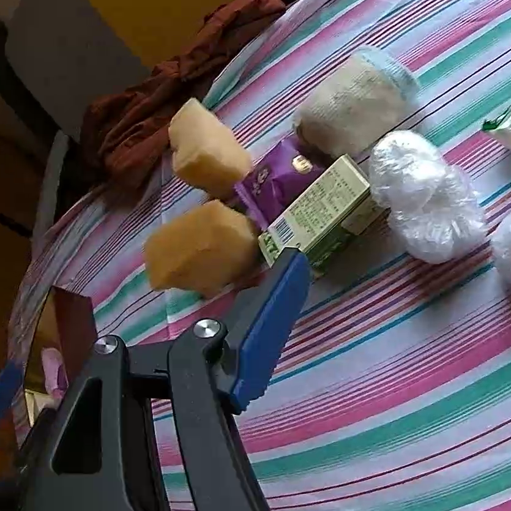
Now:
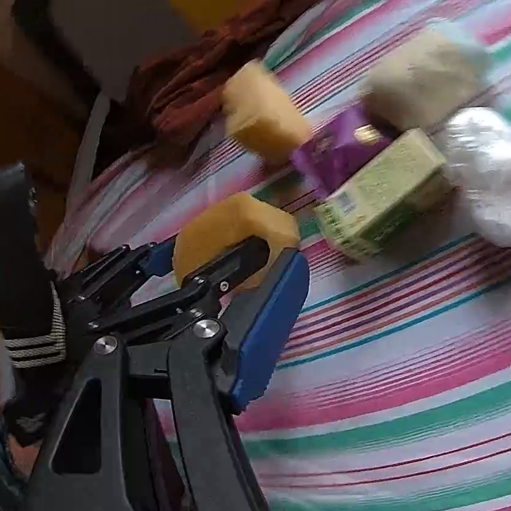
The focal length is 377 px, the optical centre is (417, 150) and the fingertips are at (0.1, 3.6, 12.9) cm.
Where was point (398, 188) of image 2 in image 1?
[332, 214]
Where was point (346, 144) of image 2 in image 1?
[284, 174]
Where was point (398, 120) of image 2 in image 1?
[328, 148]
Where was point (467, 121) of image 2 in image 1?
[391, 145]
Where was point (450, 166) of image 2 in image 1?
[377, 190]
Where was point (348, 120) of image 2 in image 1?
[285, 150]
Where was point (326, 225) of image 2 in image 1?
[269, 253]
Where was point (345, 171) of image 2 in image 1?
[283, 201]
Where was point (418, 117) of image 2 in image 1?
[348, 144]
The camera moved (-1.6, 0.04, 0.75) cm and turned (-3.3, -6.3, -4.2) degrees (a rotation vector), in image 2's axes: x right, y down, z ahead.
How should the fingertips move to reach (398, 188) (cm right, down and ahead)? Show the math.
Match in image 1: (332, 214)
Lens distortion: too large to triangulate
Estimated depth ≈ 18.7 cm
Right of the camera = (x − centre x) × depth ÷ focal length = (398 − 417) × 18.7 ÷ 377 = -0.9 cm
Down from the camera = (y − centre y) × depth ÷ focal length = (188 − 150) × 18.7 ÷ 377 = 1.9 cm
Offset = (right, down, depth) − fingertips = (-0.9, 1.9, 18.7) − (0.1, 3.6, 12.9) = (-1.0, -1.7, 5.8) cm
Between the fingers? no
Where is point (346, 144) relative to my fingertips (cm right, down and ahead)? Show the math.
Match in image 1: (284, 174)
Lens distortion: too large to triangulate
Estimated depth ≈ 22.0 cm
Right of the camera = (x − centre x) × depth ÷ focal length = (346 − 417) × 22.0 ÷ 377 = -4.1 cm
Down from the camera = (y − centre y) × depth ÷ focal length = (144 − 150) × 22.0 ÷ 377 = -0.4 cm
Offset = (right, down, depth) − fingertips = (-4.1, -0.4, 22.0) − (0.1, 3.6, 12.9) = (-4.2, -4.0, 9.1) cm
Between the fingers? no
